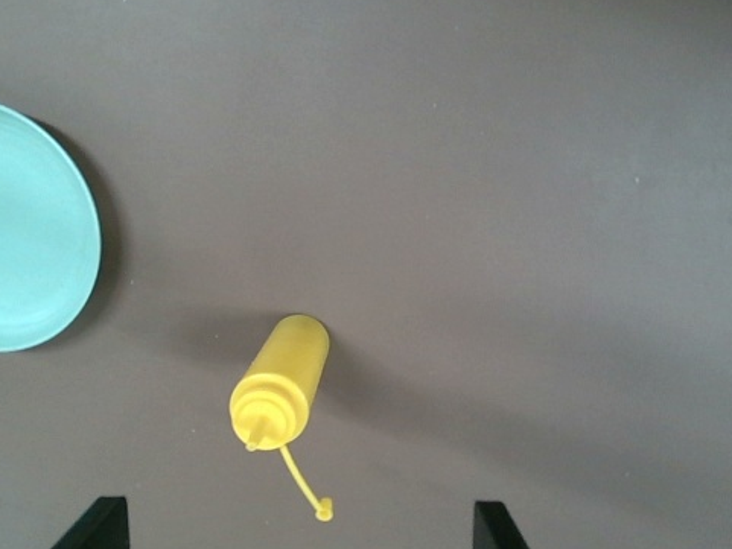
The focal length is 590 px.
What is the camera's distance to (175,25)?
42.9 cm

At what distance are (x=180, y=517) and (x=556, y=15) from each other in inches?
20.19

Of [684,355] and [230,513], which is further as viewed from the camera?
[230,513]

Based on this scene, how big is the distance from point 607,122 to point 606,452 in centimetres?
26.5

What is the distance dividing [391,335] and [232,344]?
132 mm

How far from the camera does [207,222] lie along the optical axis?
46.0 centimetres

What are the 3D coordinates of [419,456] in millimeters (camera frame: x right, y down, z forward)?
(45, 155, 496)

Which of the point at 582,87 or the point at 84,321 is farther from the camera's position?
the point at 84,321

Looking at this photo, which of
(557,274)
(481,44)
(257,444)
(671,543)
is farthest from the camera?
(671,543)

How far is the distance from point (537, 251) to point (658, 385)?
0.490ft

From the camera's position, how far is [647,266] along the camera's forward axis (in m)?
0.453

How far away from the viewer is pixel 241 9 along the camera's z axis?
425 mm

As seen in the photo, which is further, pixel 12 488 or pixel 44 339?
pixel 12 488

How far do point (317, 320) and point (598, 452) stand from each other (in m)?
0.258

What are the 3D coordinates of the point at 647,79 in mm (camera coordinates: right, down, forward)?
(198, -137, 425)

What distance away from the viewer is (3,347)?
462mm

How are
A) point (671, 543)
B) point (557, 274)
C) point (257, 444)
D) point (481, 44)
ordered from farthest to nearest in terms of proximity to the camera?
point (671, 543)
point (557, 274)
point (481, 44)
point (257, 444)

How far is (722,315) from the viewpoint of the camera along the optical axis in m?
0.459

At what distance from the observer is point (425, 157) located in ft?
1.449

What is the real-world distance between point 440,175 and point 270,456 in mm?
277

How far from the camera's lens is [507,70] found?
42.7 centimetres

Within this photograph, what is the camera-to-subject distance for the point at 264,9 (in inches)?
16.71

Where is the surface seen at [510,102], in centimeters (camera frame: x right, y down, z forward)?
(10.3, -12.3, 43.2)
